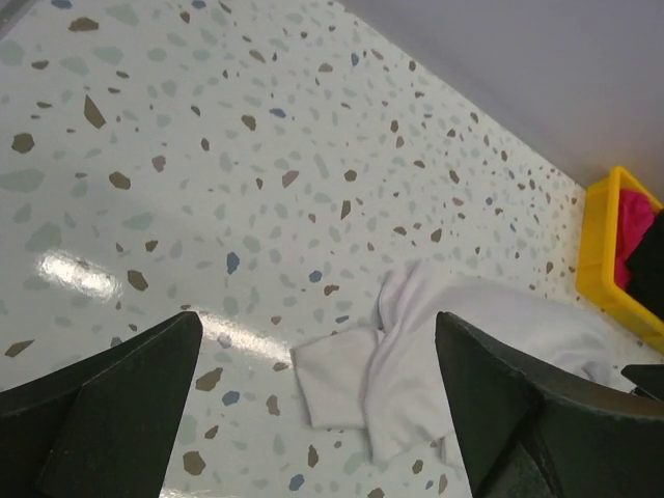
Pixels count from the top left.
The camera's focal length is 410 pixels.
Q1. Check whether the spot at x=357, y=398 lies at a greater depth than the spot at x=476, y=127.
A1. No.

Q2. The spot at x=413, y=26 or the spot at x=200, y=34: which one is nearer the camera?
A2. spot at x=200, y=34

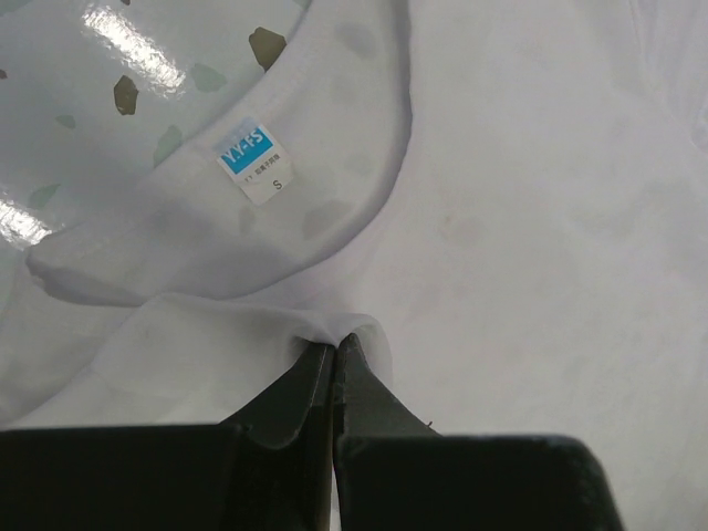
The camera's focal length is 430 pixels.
Q3. Check whether the spot at x=595, y=266 lies at a greater depth than the spot at x=530, y=86.
A3. Yes.

Q4. The spot at x=687, y=405 or the spot at x=465, y=383: which one is nearer the camera?
A4. spot at x=465, y=383

